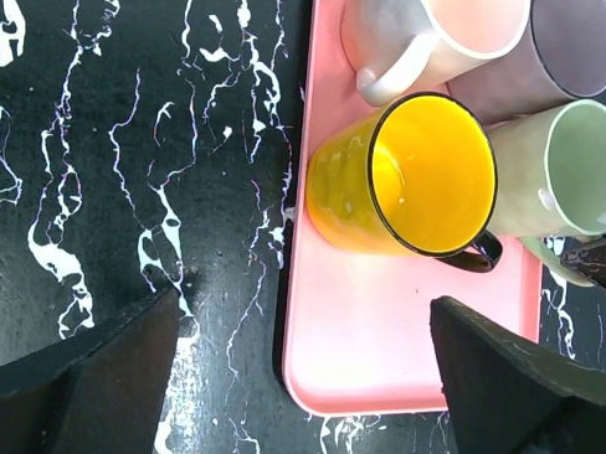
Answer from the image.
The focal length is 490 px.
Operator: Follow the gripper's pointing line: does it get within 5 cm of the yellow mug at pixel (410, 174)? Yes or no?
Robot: No.
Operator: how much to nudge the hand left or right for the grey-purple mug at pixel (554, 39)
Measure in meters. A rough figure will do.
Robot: Right 0.15 m.
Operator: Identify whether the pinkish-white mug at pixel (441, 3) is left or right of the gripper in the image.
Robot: Right.
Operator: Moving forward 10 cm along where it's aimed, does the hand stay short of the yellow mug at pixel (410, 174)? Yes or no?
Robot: Yes.
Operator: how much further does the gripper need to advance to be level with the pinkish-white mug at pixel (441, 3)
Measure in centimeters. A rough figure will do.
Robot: 24 cm.
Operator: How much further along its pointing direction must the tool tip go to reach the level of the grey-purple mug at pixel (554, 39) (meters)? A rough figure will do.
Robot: 0.22 m.
